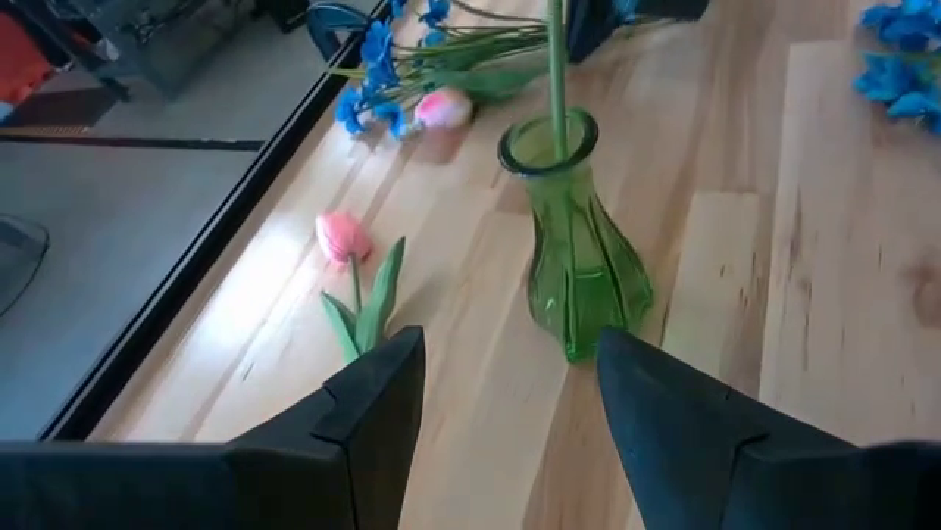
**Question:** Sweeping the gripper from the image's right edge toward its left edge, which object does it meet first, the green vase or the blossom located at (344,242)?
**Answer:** The green vase

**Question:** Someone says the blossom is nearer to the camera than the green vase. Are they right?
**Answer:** No

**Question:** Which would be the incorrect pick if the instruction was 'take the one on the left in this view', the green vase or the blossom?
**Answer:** The green vase

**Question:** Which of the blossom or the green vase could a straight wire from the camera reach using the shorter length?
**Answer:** The green vase

